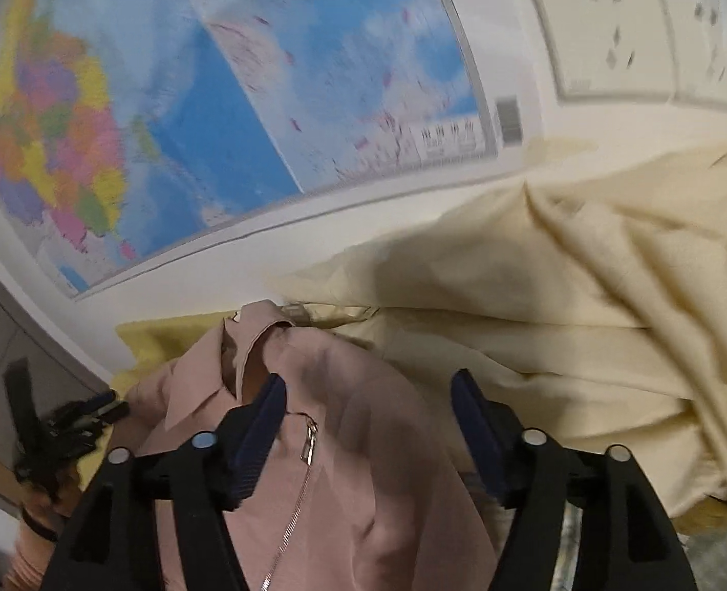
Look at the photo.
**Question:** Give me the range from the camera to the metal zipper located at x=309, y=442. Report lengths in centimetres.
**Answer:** Estimated at 23.4 centimetres.

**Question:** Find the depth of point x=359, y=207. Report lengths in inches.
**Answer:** The camera is 8.4 inches from point x=359, y=207.

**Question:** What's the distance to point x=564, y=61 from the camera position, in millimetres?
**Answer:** About 111 millimetres from the camera.

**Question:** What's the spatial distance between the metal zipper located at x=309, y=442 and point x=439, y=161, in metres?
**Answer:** approx 0.226 metres

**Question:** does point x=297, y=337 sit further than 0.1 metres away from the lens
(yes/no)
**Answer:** Yes

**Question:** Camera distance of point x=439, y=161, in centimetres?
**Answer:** I'd estimate 17.6 centimetres.

